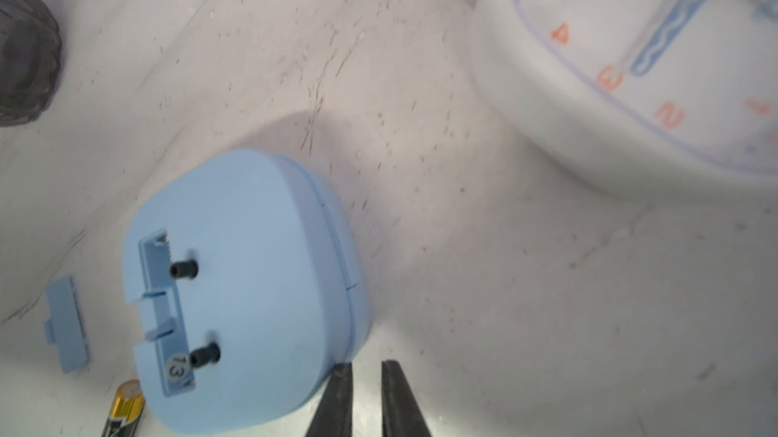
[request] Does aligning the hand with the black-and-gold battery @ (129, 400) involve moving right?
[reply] Nope
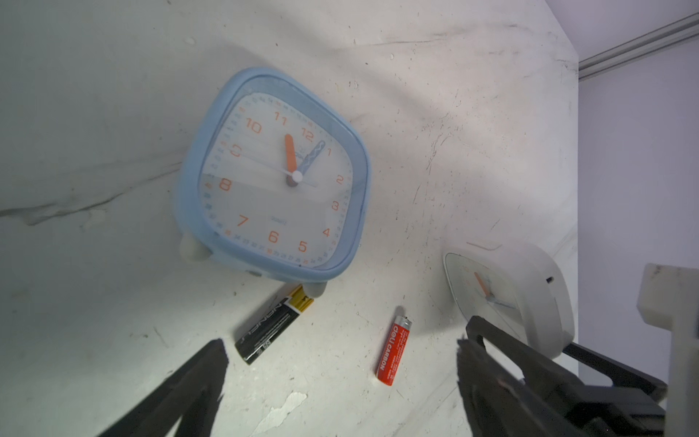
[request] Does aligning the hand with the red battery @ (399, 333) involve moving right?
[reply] Yep
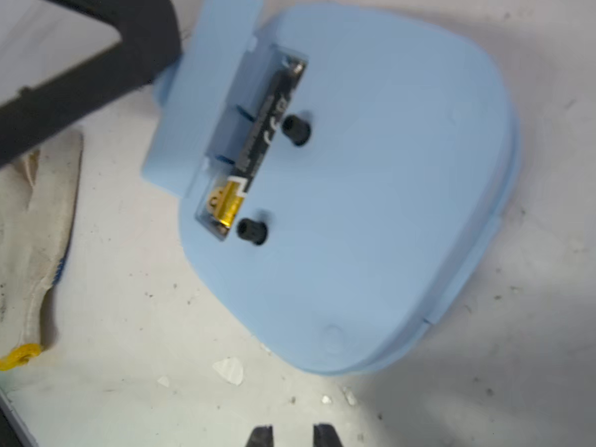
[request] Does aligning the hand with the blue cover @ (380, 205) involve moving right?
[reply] Yep
